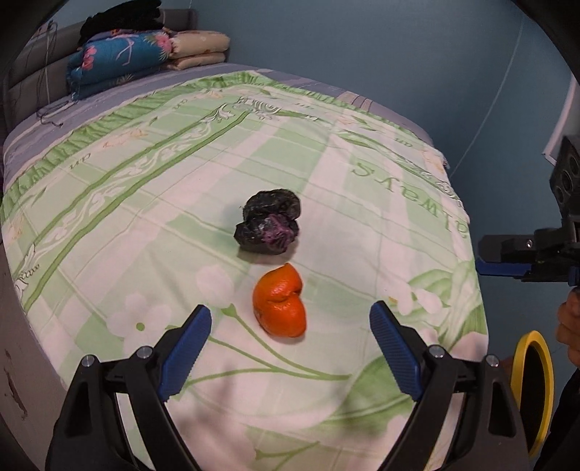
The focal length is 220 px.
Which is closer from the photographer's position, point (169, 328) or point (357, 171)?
point (169, 328)

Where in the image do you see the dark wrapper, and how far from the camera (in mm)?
[270,225], 226 mm

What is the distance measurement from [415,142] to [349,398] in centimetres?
82.7

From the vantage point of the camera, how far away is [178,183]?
304 mm

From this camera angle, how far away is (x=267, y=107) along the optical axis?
1.858 ft

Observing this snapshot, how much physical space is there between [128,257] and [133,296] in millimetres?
53

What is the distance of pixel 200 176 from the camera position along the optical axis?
326mm

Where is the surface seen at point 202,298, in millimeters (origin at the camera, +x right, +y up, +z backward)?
(-85, -50, -203)

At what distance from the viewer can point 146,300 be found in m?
0.184

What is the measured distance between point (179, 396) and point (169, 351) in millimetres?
117

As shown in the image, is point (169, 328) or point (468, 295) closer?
point (169, 328)

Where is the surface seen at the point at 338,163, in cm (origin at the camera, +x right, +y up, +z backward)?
(10.0, 17.3, -43.5)

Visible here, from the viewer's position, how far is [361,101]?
109.5 cm

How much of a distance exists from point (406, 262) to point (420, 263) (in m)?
0.032

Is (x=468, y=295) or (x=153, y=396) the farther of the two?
(x=468, y=295)

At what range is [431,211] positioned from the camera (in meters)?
0.413

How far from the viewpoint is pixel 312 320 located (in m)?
0.215

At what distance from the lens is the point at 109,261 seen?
0.194m
